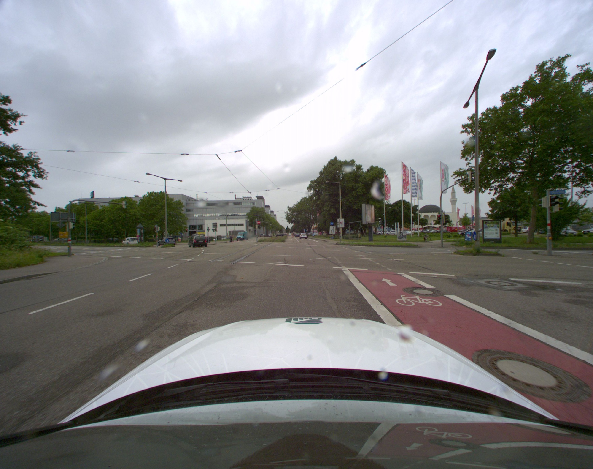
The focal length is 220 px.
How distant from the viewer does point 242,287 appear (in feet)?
21.4

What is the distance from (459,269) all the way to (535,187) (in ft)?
57.1

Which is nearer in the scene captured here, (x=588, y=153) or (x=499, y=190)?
(x=588, y=153)

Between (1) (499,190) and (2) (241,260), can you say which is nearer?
(2) (241,260)

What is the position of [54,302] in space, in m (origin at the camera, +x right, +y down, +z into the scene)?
(-5.95, 1.64, 5.35)

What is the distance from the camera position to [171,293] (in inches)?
237

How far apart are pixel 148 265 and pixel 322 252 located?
1151cm

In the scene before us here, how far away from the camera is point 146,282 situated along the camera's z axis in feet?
24.8

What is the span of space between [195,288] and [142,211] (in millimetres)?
72742

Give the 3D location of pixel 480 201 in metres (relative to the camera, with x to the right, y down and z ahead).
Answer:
(10.84, -1.90, 13.35)

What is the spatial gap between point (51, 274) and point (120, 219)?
61.3 meters

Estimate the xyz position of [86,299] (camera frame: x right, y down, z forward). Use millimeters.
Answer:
(-5378, 1637, 5581)

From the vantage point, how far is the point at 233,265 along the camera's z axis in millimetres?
10973

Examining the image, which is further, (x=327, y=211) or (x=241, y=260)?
(x=327, y=211)

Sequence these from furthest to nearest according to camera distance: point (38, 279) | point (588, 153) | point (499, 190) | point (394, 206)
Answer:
point (394, 206), point (499, 190), point (588, 153), point (38, 279)

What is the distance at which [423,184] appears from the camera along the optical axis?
1584 inches

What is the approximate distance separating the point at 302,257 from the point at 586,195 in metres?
24.8

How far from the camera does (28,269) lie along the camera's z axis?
1142 centimetres

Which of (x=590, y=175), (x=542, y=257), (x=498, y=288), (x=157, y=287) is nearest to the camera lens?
(x=498, y=288)

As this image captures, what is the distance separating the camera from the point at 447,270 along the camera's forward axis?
8583 millimetres

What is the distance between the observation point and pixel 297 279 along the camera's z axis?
738cm

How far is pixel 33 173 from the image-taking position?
31065 mm

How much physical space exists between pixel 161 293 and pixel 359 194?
52.7 metres
